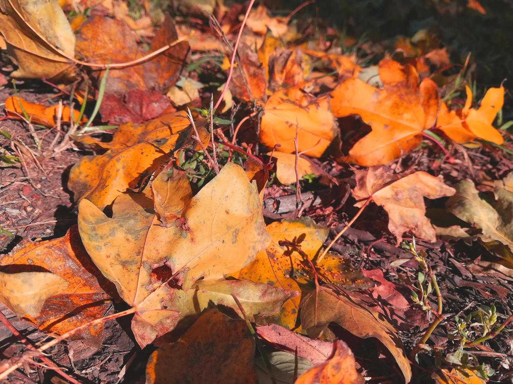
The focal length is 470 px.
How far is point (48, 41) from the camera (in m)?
0.29
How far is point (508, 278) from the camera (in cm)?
26.9
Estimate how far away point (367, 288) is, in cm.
24.4
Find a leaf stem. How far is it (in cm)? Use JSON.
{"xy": [344, 229], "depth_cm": 25.7}
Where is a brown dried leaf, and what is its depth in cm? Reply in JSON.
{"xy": [130, 156], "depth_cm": 25.8}
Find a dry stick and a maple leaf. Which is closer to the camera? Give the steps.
Dry stick: at (297, 172), depth ≈ 25.5 cm
Maple leaf: at (181, 252), depth ≈ 22.1 cm
Depths: 22.1 < 25.5
Answer: maple leaf
